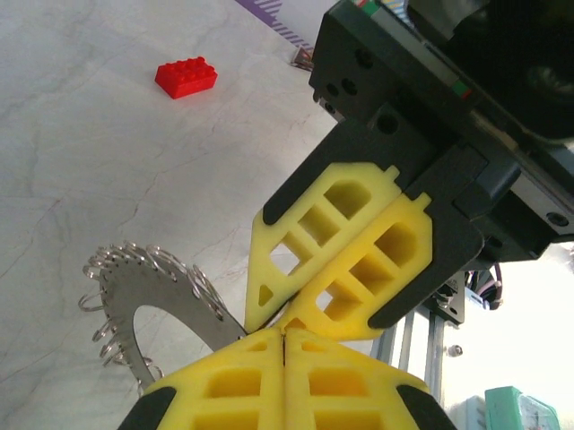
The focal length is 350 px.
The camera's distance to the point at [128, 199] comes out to 28.4 cm.
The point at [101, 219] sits 26.4 cm from the camera.
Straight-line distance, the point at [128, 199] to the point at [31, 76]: 14.7 cm.
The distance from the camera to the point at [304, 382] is 6.6 cm.
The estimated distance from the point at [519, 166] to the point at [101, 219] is 26.3 cm.
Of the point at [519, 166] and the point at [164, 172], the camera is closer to the point at [519, 166].
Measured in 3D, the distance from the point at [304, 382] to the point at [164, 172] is 28.3 cm.
